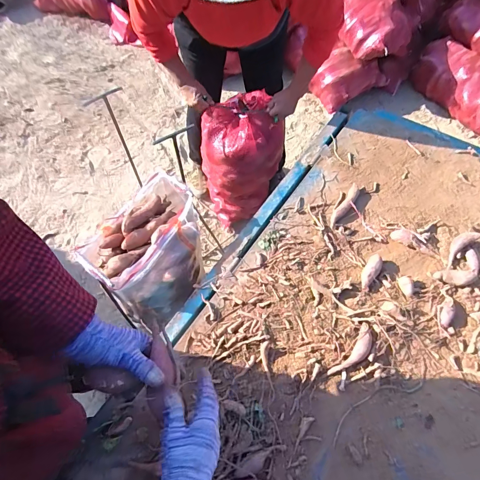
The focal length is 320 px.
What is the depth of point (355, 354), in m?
0.660
